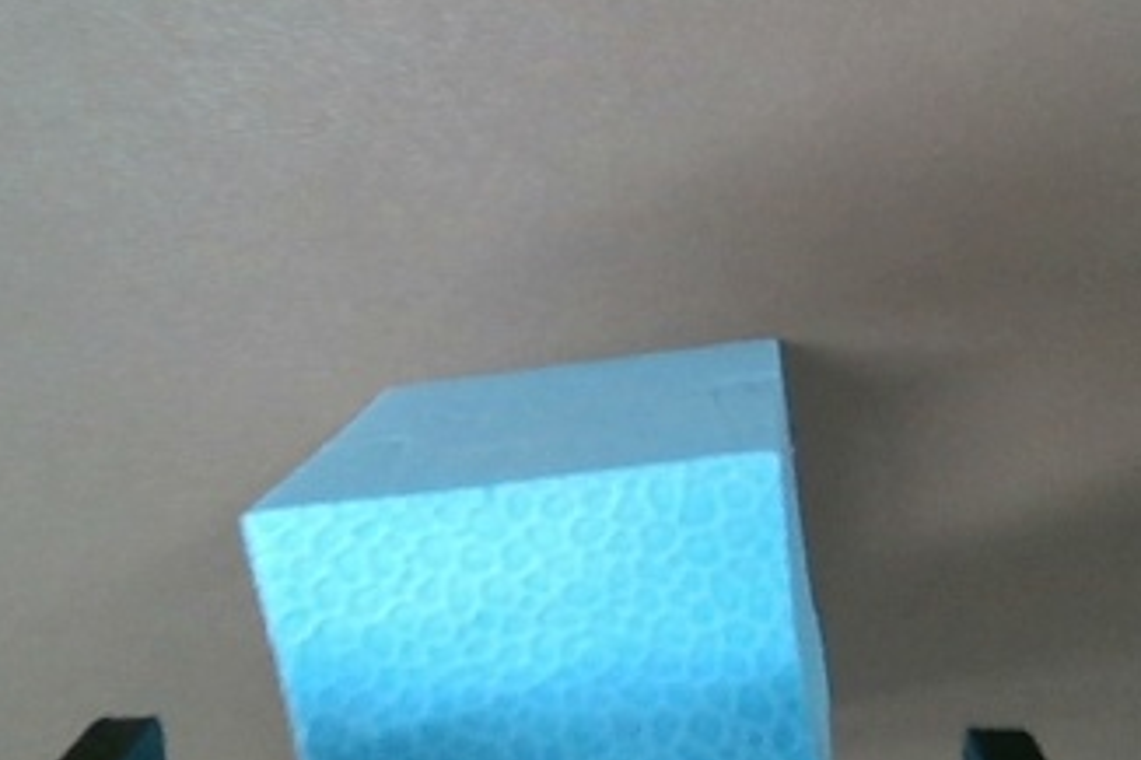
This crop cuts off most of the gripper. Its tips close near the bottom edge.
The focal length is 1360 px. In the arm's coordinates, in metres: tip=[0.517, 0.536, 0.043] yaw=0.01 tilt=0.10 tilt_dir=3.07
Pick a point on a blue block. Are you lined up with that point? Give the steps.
Blue block: at (558, 695)
Going straight down, the gripper lands at: (577, 754)
Gap right in the image ~ 0.002 m
Gap up in the image ~ 0.018 m
Image right, in the arm's axes = (cos(yaw), sin(yaw)) = (cos(0.01), sin(0.01)) = (1.000, 0.010)
Image up, in the arm's axes = (-sin(yaw), cos(yaw)) = (-0.010, 1.000)
Move = gap right * image right + gap up * image up = 0.002 * (1.000, 0.010) + 0.018 * (-0.010, 1.000) = (0.002, 0.018) m
Goal = tip + move = (0.517, 0.536) + (0.002, 0.018) = (0.519, 0.554) m
Length of the move = sqrt(0.002**2 + 0.018**2) = 0.018 m
Lined up (within 0.02 m)? 0.018 < 0.02, so yes
